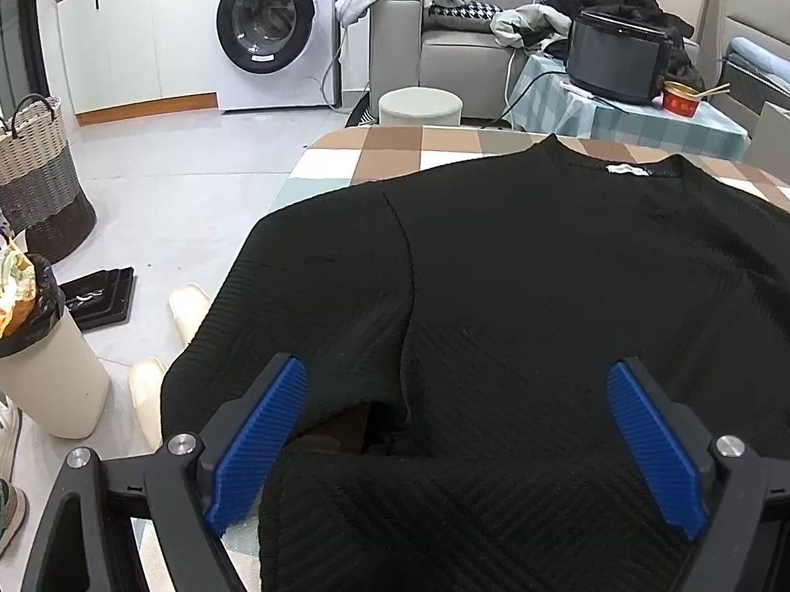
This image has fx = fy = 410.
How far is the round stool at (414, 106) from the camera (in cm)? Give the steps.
Physical size ~ 29.6 cm
Opposite edges: (378, 107), (462, 106)
Size in pixels = sqrt((462 - 378)**2 + (107 - 106)**2) = 84 px
Distance from the camera = focal length * physical size / size in pixels = 410 * 29.6 / 84 = 144.5 cm
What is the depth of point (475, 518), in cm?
13.9
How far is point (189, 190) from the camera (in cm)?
126.7
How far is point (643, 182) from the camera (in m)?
0.402
